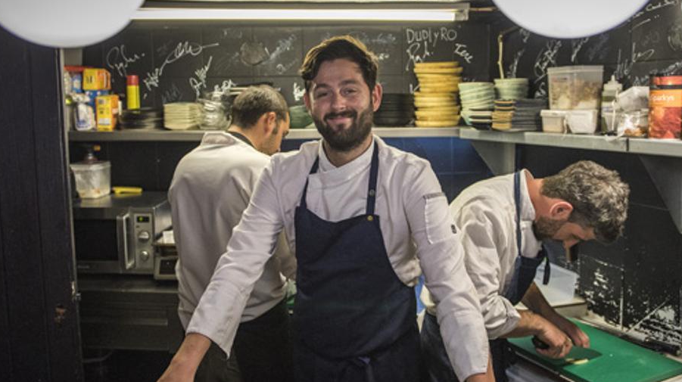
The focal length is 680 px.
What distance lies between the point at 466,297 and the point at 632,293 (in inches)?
58.8

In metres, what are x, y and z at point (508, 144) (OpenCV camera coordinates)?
(0.98, -0.27, 3.92)

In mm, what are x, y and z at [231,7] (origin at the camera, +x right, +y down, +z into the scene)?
(-498, -836, 3115)

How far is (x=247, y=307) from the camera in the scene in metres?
2.83

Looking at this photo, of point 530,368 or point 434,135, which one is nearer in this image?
point 530,368

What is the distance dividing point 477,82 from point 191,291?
2110 mm

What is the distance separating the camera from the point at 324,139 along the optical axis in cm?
216

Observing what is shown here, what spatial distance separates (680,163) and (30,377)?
290cm

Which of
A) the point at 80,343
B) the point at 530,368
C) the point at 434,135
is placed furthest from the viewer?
the point at 434,135

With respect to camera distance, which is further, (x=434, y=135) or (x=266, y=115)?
(x=434, y=135)

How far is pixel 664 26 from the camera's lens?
2.65m

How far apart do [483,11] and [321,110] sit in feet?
6.44

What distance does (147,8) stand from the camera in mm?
3009

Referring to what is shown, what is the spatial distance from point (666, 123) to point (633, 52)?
2.32ft

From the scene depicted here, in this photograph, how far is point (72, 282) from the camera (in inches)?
119

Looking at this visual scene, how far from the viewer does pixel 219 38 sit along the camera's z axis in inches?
166

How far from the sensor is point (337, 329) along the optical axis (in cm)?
215

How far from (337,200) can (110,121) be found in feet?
7.68

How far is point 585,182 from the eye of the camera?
234cm

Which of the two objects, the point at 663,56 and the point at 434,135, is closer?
the point at 663,56

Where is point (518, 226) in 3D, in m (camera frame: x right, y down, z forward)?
(0.64, 0.13, 2.40)

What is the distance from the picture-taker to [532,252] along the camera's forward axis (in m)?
2.45

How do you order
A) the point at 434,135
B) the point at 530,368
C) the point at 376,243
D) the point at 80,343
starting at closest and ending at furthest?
1. the point at 376,243
2. the point at 530,368
3. the point at 80,343
4. the point at 434,135
